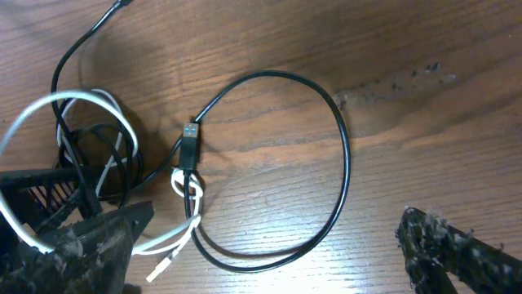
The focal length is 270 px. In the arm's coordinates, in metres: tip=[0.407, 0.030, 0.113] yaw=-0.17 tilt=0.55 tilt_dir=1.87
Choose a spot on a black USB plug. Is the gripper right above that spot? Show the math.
Black USB plug: pixel (189, 152)
Where the gripper would land: (299, 198)
Offset right in the picture ≈ -0.092 m
Offset up in the picture ≈ 0.036 m
Picture right, in the arm's axes = (cos(yaw), sin(yaw)) = (cos(-0.17), sin(-0.17)) = (0.986, -0.169)
Picture up, in the arm's axes = (-sin(yaw), cos(yaw)) = (0.169, 0.986)
Move = offset right × picture right + offset up × picture up = -0.092 × (0.986, -0.169) + 0.036 × (0.169, 0.986) = (-0.085, 0.051) m
Goal = tip + move = (0.407, 0.030) + (-0.085, 0.051) = (0.322, 0.081) m
Length of the move = √((-0.085)² + 0.051²) = 0.099 m
Lined up (within 0.02 m)? 0.099 ≥ 0.02, so no
